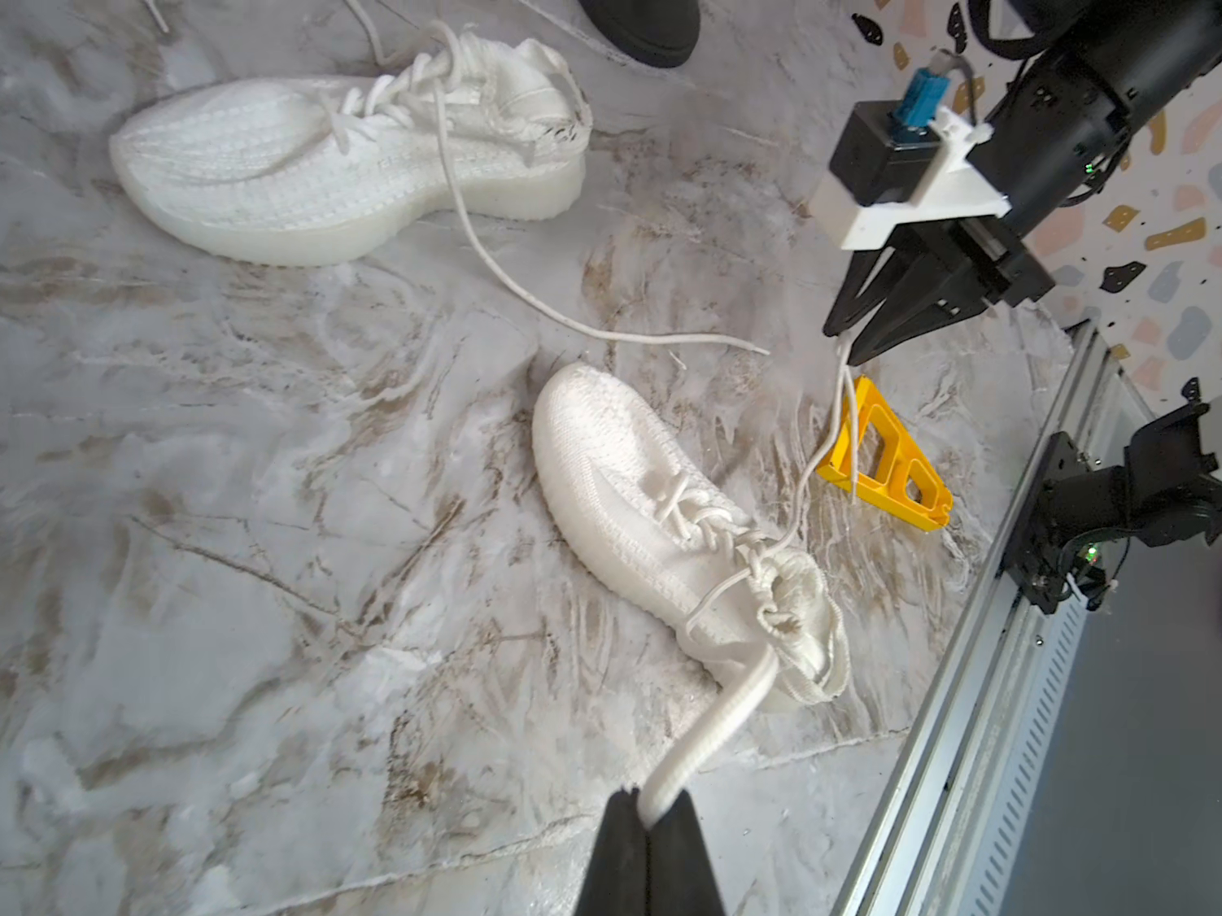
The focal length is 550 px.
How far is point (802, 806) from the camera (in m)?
0.353
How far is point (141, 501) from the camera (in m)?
0.239
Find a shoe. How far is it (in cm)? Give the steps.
Pixel: (281, 171)
Edge pixels: (133, 200), (586, 102)
Size in the image = √((586 - 133)² + (200 - 102)²) = 463 px
Actual size ≈ 22.6 cm
Depth = focal length · actual size / size in the image = 550 · 22.6 / 463 = 26.8 cm
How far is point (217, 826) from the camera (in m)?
0.227
